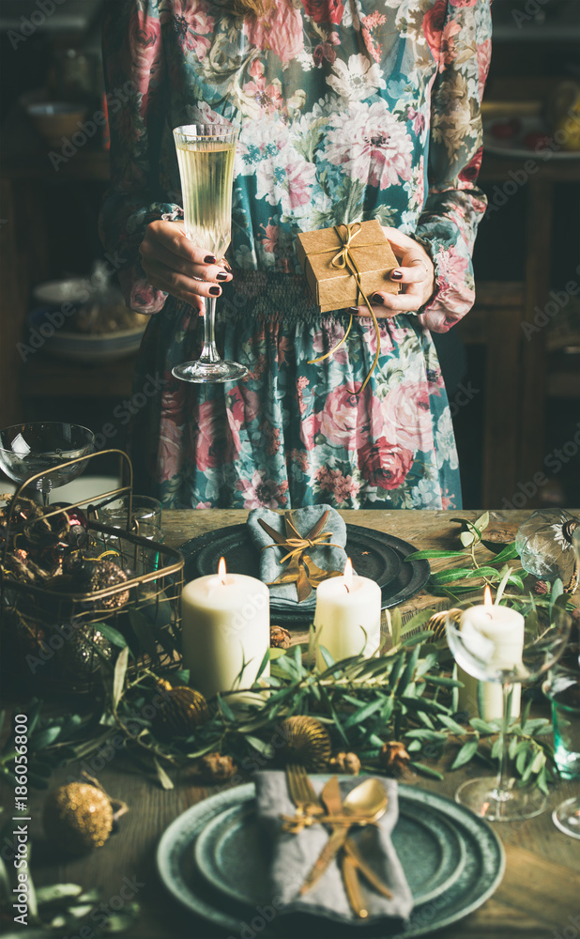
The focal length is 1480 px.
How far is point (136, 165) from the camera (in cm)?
176.4
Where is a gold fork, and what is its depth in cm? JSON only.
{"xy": [350, 848], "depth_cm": 106.1}
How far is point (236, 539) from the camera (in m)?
1.510
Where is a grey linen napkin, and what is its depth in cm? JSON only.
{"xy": [330, 883], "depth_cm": 103.4}
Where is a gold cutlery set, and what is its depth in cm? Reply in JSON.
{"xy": [338, 827], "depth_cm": 107.8}
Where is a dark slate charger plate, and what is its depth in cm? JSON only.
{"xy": [359, 549], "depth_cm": 149.0}
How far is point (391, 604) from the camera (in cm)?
137.3
